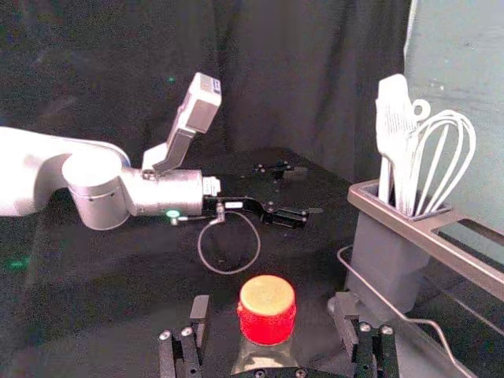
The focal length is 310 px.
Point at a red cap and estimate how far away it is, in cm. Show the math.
Pixel: (266, 306)
Edge pixels: (266, 276), (266, 344)
Size in the image = 344 − 276 = 68 px
Physical size ≈ 3.4 cm
Depth = focal length × physical size / size in the image = 310 × 3.4 / 68 = 15.5 cm
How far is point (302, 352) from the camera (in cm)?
32.0
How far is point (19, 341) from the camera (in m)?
0.321
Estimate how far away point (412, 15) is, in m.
0.765
